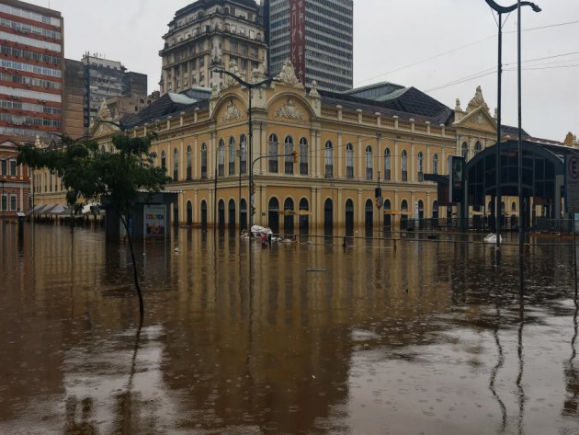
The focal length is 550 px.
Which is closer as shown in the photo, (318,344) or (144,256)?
(318,344)

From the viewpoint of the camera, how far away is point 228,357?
29.8 feet

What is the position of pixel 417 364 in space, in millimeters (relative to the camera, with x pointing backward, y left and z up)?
(-8689, -2025, -2323)

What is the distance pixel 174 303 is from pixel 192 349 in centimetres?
476

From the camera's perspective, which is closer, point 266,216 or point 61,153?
point 61,153

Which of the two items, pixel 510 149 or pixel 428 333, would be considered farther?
pixel 510 149

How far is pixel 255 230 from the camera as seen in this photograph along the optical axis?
149 feet

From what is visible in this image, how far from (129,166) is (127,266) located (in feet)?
33.2

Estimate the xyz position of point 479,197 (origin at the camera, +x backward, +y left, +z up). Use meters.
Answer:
(-54.72, -18.87, 2.01)

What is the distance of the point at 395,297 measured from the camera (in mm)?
15066

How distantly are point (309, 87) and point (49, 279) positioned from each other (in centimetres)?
6174

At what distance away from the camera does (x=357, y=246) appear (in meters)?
35.4

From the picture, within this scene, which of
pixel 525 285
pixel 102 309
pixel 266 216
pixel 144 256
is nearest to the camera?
pixel 102 309

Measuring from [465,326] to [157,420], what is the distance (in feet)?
23.5

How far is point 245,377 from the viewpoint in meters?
8.01

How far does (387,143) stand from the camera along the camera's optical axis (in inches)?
2732

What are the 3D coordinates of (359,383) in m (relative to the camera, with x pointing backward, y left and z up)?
(-7.78, -0.99, -2.34)

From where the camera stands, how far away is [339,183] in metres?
64.4

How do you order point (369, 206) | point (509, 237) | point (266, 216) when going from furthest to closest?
1. point (369, 206)
2. point (266, 216)
3. point (509, 237)

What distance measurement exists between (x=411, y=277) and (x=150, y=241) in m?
23.3

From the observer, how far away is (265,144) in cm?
5669

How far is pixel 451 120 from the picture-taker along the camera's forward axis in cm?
7924

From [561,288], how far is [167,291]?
1200 centimetres
